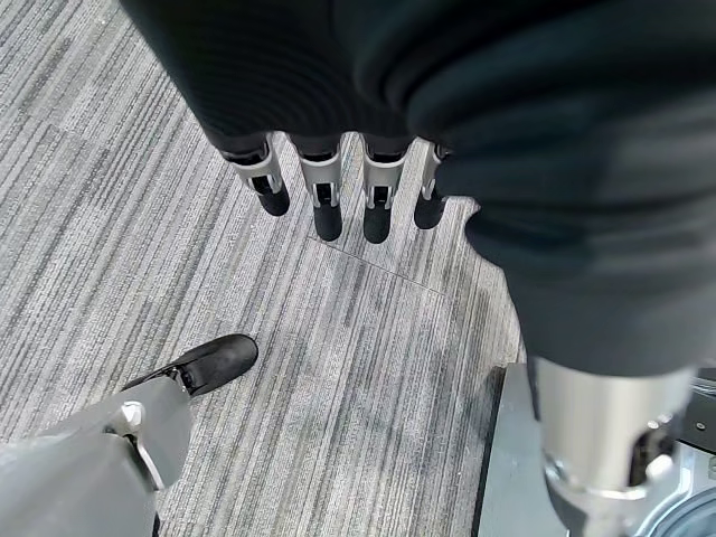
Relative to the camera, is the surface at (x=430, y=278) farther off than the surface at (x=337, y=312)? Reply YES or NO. YES
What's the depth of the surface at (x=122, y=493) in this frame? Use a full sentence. The surface at (x=122, y=493) is at a depth of 8.4 inches.
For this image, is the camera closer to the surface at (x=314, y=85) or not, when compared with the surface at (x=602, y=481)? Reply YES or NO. YES
